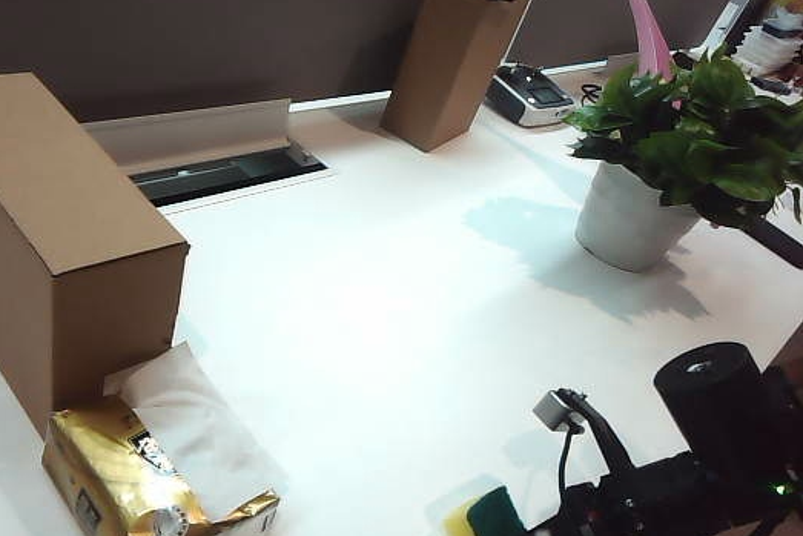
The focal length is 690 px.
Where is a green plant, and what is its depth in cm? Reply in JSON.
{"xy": [717, 146], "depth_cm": 80.4}
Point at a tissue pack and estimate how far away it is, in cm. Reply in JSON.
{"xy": [137, 509], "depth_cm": 42.7}
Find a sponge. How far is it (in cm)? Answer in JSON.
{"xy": [485, 532], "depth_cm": 52.4}
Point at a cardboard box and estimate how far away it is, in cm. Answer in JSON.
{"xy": [472, 9], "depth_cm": 97.0}
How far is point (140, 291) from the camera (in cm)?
45.4
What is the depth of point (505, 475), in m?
0.617
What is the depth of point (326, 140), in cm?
103.2
